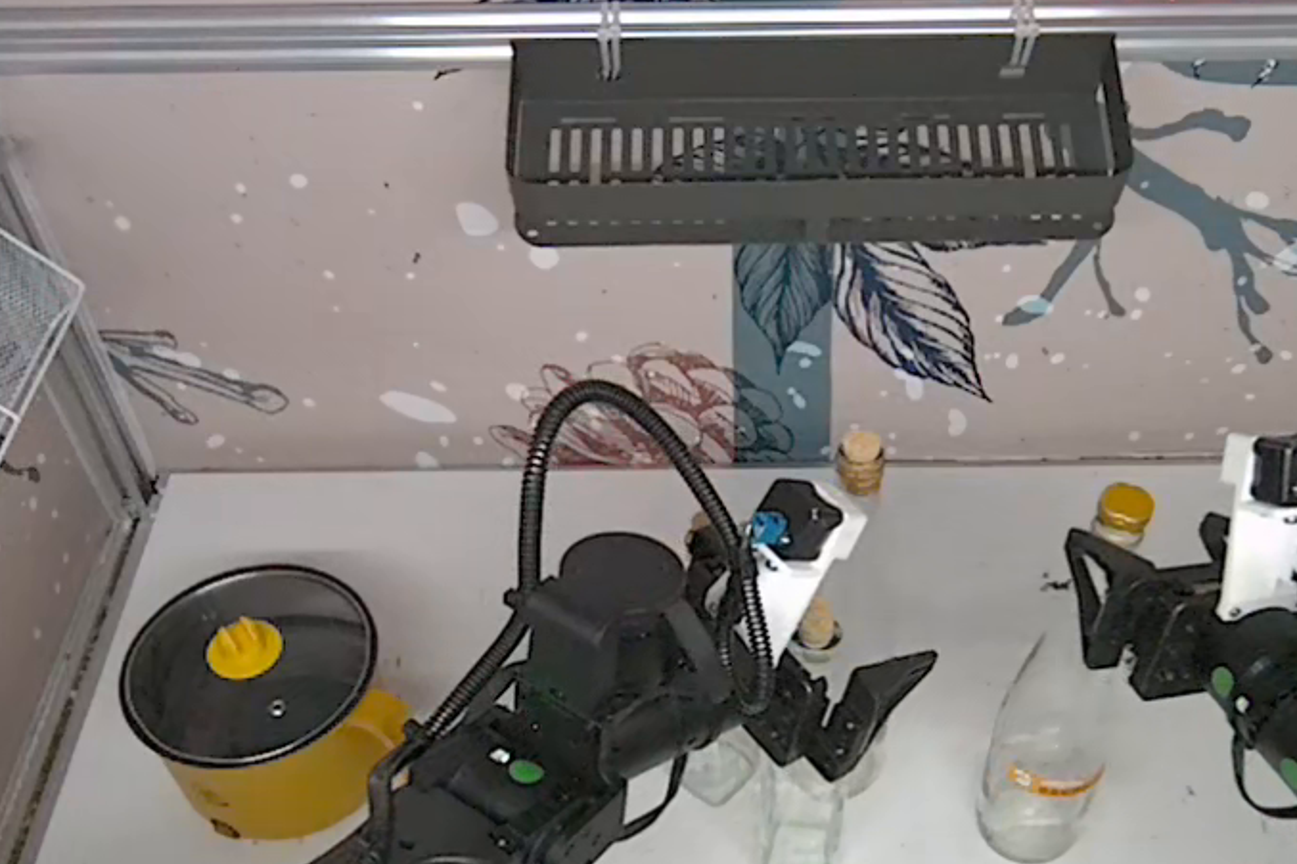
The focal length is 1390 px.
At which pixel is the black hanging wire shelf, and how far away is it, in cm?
(602, 154), 94.9 cm
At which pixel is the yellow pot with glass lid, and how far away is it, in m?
(257, 698), 0.924 m
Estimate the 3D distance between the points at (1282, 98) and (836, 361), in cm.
39.4
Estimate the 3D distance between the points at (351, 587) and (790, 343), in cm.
42.6
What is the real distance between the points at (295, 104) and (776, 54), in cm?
35.6
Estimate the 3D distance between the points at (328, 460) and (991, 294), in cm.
60.6
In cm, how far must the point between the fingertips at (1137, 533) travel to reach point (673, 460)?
29.3
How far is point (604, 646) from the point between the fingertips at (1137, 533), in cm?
34.4
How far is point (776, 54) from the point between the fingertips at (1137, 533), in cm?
41.0
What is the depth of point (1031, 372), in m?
1.204
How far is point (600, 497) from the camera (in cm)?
126.0
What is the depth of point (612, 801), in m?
0.622
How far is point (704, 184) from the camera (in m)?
1.069
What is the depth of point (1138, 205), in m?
1.081
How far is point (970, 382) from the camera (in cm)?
122.1
